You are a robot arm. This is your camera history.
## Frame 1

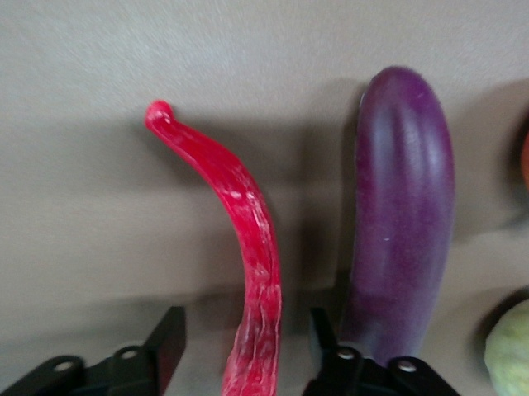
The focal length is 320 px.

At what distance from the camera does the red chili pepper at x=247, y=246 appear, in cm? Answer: That's 13.8 centimetres.
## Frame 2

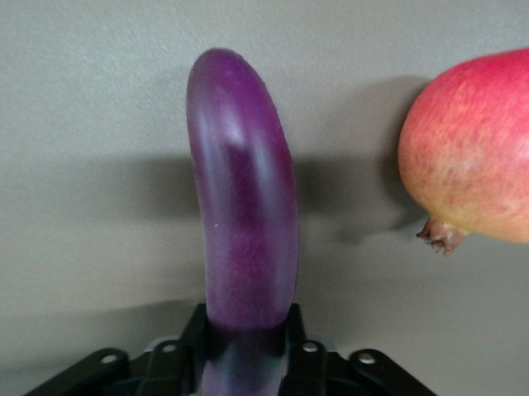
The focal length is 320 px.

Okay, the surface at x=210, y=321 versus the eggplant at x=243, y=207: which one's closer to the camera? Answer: The eggplant at x=243, y=207 sits closer.
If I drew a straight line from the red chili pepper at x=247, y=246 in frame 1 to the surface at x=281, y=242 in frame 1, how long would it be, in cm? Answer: Approximately 2.3 centimetres.
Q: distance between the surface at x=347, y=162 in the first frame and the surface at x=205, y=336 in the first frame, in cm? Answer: Estimated: 11.3 centimetres.
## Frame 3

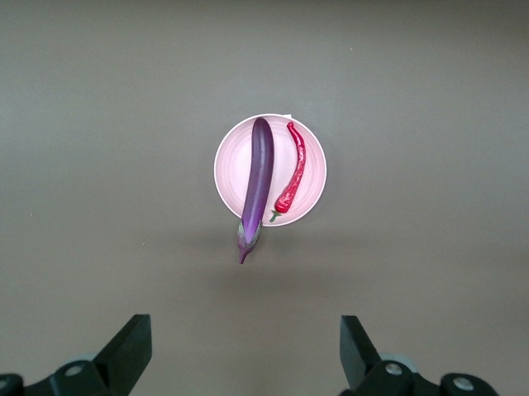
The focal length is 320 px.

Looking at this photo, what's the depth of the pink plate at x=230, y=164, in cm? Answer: About 57.7 centimetres from the camera.
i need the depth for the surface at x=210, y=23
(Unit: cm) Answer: I'd estimate 56.7 centimetres.
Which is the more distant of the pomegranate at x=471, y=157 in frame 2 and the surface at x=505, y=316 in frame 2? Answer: That's the surface at x=505, y=316 in frame 2.
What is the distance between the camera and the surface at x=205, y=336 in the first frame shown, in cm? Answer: About 16.4 centimetres.
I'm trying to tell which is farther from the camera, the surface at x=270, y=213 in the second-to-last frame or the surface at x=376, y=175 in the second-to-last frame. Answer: That's the surface at x=376, y=175 in the second-to-last frame.
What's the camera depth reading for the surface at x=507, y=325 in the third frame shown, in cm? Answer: I'd estimate 59.6 centimetres.
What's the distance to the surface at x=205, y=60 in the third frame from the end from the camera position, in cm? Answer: Close to 12.8 centimetres.
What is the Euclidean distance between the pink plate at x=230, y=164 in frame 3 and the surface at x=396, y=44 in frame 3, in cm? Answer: Around 35.9 centimetres.
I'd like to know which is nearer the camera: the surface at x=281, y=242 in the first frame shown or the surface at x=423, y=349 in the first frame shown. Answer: The surface at x=281, y=242 in the first frame shown is closest.
